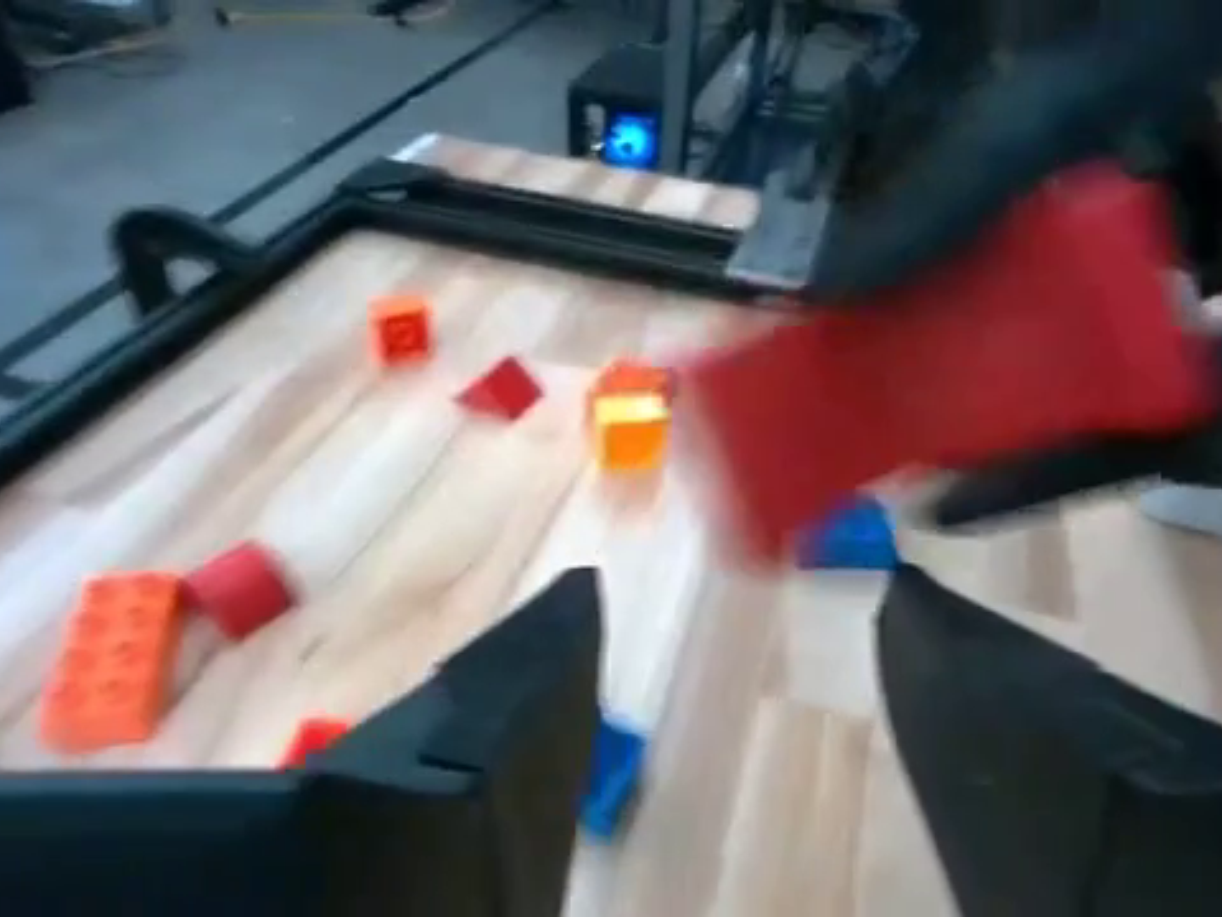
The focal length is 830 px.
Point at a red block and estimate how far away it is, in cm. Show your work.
Location: (955, 345)
Opposite edges: (690, 442), (1173, 281)
Size in pixels = √((1173 − 690)² + (442 − 281)²) = 509 px
True size ≈ 6.3 cm
Distance = focal length × true size / size in pixels = 830 × 6.3 / 509 = 10.3 cm
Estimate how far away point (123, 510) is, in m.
0.38
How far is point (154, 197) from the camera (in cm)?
261.3
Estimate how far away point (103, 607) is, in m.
0.31
